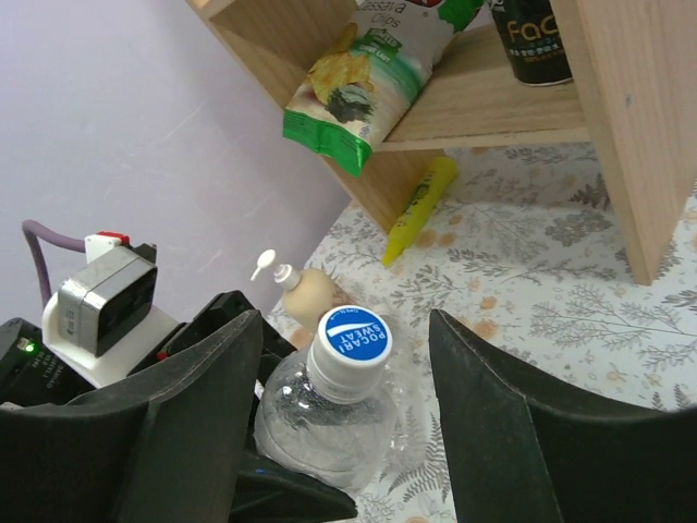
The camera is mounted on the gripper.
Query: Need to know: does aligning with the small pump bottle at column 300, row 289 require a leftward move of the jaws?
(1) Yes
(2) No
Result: 1
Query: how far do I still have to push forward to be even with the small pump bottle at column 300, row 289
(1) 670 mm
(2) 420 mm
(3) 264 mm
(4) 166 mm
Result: 3
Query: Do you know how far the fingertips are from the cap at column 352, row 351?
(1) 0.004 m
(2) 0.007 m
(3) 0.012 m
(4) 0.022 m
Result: 4
